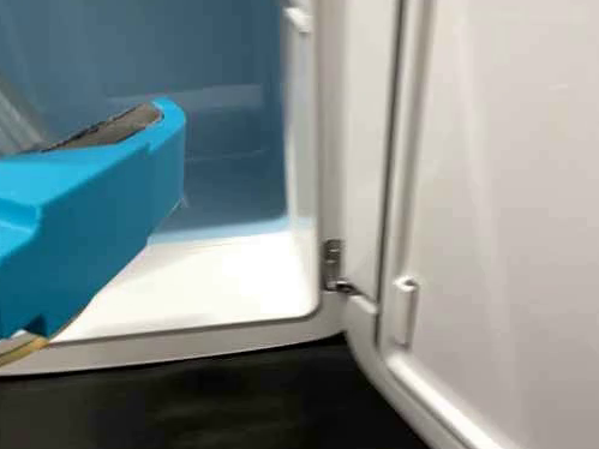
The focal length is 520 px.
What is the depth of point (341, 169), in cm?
24.4
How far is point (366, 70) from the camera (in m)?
0.206
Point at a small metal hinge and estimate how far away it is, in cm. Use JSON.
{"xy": [333, 281], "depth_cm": 27.3}
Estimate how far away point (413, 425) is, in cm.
25.3
